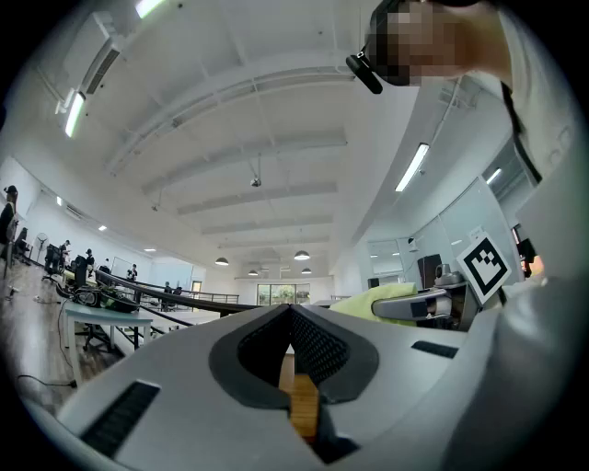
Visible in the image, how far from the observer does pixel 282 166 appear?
10.172 feet

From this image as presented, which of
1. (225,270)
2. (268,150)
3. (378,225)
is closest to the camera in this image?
(268,150)

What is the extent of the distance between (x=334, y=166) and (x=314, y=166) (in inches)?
19.72

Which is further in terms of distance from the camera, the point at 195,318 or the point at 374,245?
the point at 195,318

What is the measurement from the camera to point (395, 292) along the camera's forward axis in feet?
0.577

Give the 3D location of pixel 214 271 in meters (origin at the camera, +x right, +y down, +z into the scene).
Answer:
(-3.898, 1.780, 6.211)

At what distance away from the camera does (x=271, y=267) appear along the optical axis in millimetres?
7109

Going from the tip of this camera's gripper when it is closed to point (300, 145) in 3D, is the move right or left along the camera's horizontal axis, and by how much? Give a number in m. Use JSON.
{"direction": "right", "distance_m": 0.116}

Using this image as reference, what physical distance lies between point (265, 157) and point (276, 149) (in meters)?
0.365

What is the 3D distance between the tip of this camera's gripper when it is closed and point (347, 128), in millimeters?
3123

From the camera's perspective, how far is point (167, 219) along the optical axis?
388.7 cm

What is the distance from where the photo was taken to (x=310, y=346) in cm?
8.1

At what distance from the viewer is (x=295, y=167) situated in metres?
3.147

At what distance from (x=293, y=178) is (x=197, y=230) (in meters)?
4.638

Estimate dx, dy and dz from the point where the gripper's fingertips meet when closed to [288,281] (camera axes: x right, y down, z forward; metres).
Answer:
(-0.303, 2.288, 6.729)

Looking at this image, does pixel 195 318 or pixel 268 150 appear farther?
pixel 195 318

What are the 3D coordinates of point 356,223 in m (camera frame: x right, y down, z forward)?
(1.271, -0.258, 2.708)

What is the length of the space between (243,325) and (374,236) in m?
4.428

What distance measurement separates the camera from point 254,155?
2619 mm

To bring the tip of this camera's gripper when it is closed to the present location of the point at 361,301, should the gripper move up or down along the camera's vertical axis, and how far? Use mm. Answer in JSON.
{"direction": "down", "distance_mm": 52}

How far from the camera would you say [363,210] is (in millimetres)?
2281

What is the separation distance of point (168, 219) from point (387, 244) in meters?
7.337

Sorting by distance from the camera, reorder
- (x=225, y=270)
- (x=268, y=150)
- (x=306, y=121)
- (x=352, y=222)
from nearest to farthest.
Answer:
(x=306, y=121) < (x=268, y=150) < (x=352, y=222) < (x=225, y=270)

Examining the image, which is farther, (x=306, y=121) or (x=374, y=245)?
(x=374, y=245)

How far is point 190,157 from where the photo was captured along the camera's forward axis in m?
2.517

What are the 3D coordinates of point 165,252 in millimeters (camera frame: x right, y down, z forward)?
(-4650, 608, 3955)

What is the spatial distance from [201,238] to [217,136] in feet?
15.142
